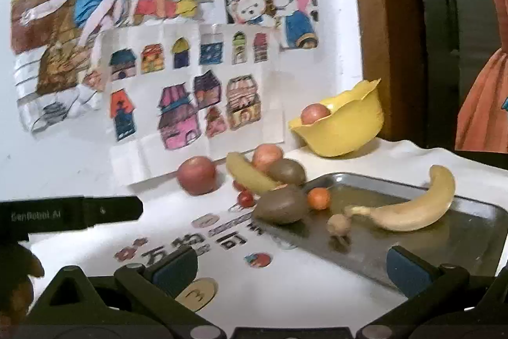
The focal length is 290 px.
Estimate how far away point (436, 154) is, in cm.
56.9
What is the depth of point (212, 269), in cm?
30.1
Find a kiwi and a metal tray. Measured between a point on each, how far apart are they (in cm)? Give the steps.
Kiwi: pixel (285, 170), depth: about 45.0 cm
Metal tray: pixel (468, 237), depth: about 29.1 cm
Gap in the image plane: about 22.9 cm
Depth gap = 45.0 - 29.1 = 15.9 cm
Distance = sqrt(gap in the image plane^2 + depth gap^2) = sqrt(22.9^2 + 15.9^2) = 27.9 cm
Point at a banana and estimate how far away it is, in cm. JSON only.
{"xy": [411, 216], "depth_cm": 31.6}
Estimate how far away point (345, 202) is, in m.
0.419
